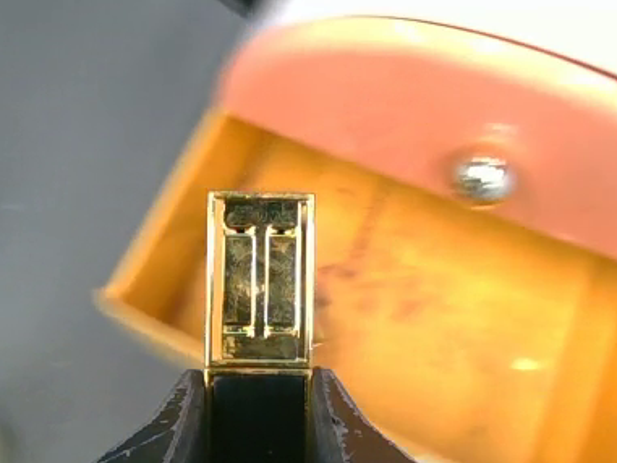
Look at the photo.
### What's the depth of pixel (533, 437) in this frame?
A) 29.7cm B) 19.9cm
A

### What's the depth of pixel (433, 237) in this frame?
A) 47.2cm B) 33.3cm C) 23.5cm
B

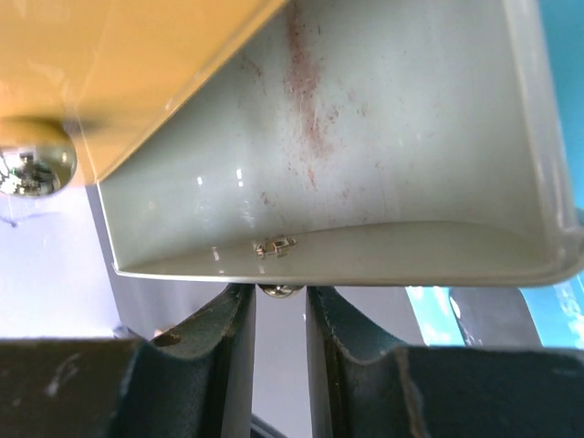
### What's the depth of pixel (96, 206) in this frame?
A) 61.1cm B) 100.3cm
A

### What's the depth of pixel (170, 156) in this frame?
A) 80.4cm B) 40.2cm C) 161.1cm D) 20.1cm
D

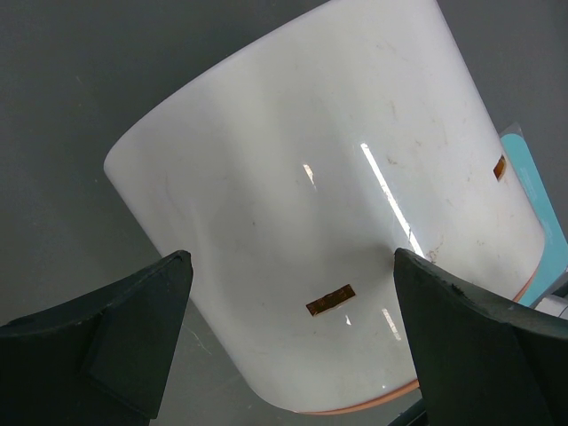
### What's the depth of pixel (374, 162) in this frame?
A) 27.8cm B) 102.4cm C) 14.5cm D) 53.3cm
C

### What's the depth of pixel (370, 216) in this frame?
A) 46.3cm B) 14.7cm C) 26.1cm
B

